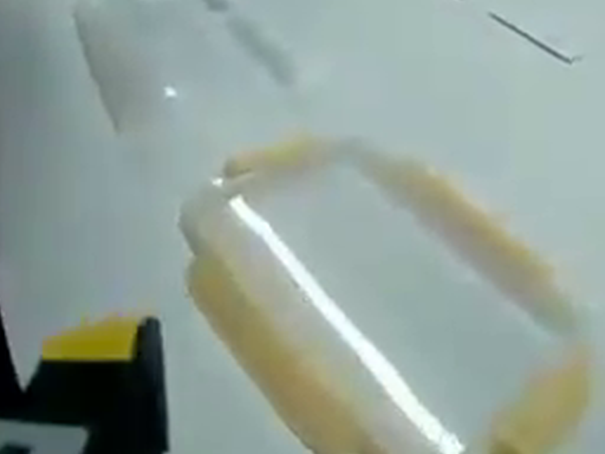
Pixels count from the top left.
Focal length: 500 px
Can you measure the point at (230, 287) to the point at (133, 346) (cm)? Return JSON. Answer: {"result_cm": 13}
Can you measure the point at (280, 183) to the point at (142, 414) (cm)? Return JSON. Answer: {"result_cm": 23}
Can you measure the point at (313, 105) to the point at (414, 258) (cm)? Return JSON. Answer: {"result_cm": 15}
